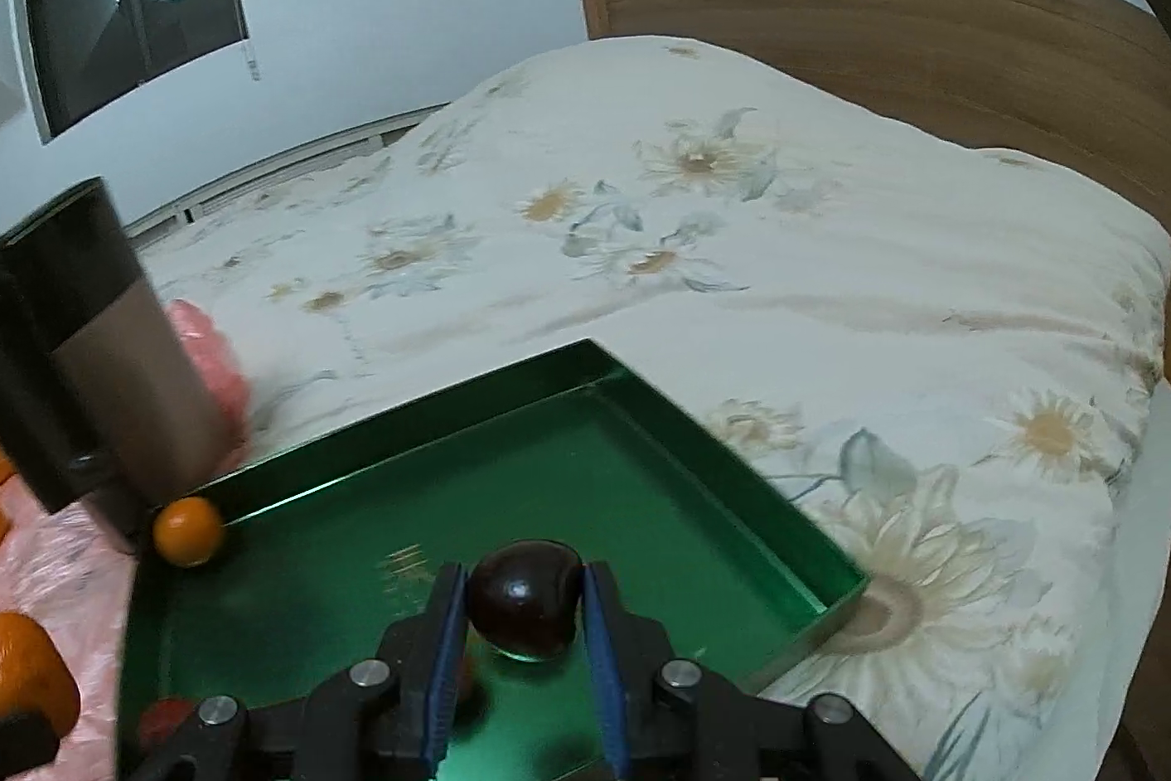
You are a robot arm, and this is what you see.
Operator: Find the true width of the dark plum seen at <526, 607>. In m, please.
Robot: Around 0.025 meters across.
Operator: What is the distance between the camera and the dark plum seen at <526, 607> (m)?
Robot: The depth is 0.105 meters.
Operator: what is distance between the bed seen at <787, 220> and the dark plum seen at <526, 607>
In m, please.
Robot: I get 0.478 meters.
